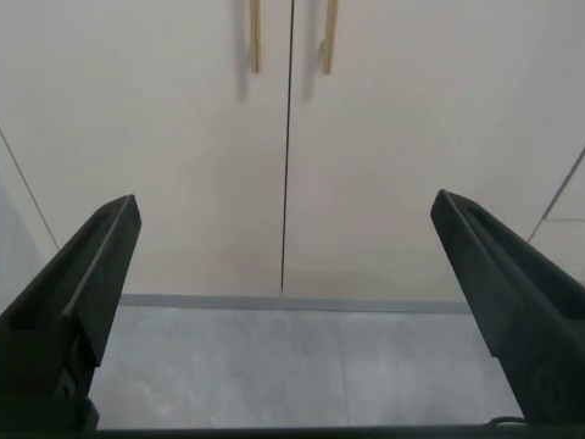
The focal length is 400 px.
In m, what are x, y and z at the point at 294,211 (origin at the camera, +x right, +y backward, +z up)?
(0.002, -0.632, 0.012)

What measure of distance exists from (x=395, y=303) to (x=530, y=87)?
0.500 metres

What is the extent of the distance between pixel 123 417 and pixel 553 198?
820mm

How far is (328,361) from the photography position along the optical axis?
31.08 inches

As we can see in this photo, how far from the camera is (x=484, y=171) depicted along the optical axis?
1.938ft

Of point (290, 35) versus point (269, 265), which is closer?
point (290, 35)

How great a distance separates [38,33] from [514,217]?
2.374 feet

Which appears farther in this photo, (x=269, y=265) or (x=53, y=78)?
(x=269, y=265)

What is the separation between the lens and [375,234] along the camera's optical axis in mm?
669

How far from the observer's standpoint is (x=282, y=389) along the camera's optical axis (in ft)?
2.443

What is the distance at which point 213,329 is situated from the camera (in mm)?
829

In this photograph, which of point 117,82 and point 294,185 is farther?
point 294,185

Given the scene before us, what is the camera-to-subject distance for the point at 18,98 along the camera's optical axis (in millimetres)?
488

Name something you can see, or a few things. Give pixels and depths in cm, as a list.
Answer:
- grey floor (273, 365): 78.0 cm

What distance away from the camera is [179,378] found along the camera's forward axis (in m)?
0.749

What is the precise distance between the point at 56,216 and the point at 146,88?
0.958 feet

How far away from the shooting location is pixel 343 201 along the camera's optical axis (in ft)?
2.042

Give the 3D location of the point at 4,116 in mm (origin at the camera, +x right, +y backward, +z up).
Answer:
(-396, -503, 142)
